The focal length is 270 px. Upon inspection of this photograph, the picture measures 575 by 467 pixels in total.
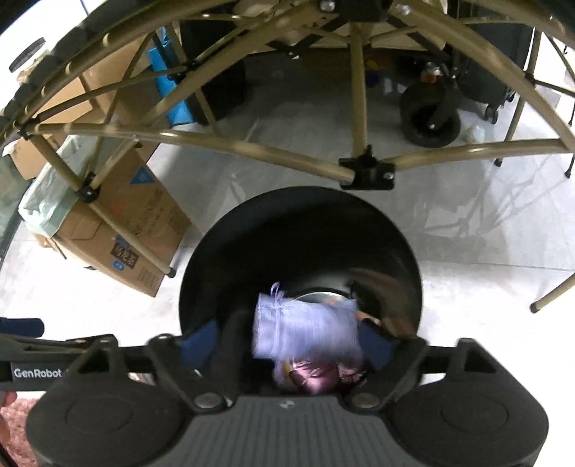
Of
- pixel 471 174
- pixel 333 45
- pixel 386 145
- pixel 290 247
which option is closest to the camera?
pixel 290 247

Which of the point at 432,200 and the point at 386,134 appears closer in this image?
the point at 432,200

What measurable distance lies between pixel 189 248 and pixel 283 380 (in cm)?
40.8

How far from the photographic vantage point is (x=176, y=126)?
91.5 cm

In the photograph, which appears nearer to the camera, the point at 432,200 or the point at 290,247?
the point at 290,247

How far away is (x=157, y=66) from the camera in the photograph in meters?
0.64

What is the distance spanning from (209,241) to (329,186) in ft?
1.39

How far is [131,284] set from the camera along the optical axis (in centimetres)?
50.3

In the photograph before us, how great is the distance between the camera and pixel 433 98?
1.590 ft

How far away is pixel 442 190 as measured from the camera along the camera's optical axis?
21.79 inches

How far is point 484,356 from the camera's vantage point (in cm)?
7.0

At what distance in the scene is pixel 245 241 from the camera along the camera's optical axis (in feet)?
1.00

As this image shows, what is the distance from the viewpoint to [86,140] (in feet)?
1.04

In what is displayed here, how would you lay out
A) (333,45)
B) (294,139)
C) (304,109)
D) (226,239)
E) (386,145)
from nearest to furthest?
(226,239), (333,45), (386,145), (294,139), (304,109)

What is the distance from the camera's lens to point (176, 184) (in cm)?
73.9

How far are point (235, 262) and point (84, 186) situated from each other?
275 mm

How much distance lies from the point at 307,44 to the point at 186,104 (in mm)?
531

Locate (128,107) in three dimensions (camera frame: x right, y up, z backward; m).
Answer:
(-0.541, 0.515, -0.675)

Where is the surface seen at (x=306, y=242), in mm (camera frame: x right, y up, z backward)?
(21, 21, -337)

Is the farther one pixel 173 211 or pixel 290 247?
pixel 173 211

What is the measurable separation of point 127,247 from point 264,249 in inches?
12.69

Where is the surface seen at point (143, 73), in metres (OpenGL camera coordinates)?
(-0.495, 0.636, -0.643)

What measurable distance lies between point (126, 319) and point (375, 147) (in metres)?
0.79
